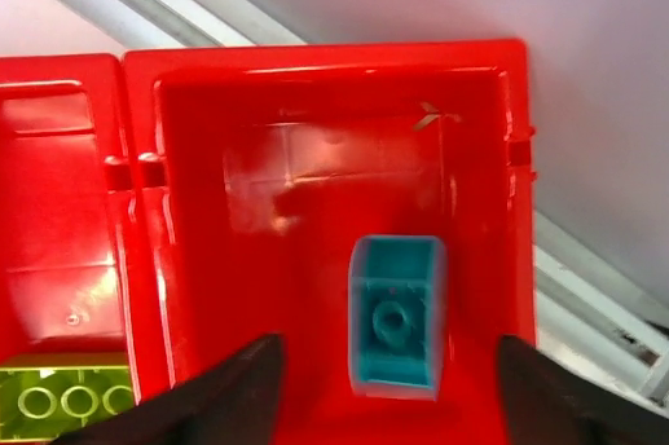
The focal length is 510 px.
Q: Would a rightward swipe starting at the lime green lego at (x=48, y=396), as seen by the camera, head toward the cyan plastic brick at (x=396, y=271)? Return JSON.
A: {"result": "yes"}
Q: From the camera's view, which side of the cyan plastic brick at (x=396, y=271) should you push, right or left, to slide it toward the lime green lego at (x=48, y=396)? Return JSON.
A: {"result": "right"}
